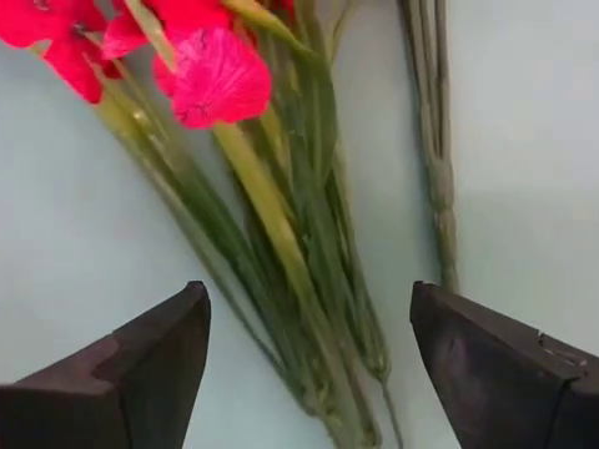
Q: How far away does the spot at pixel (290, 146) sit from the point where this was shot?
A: 10.6 cm
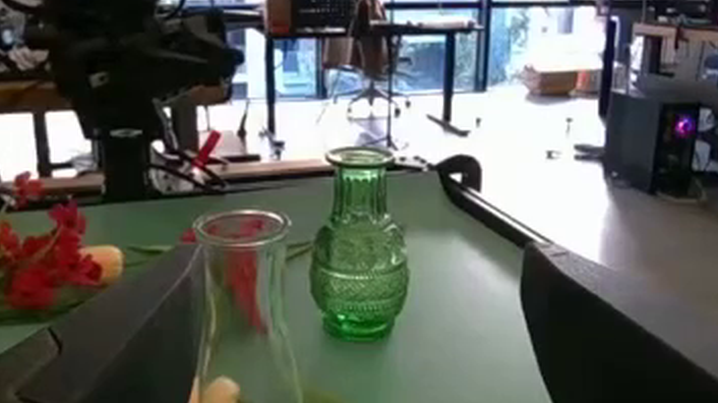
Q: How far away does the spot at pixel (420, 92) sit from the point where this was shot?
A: 447.5 cm
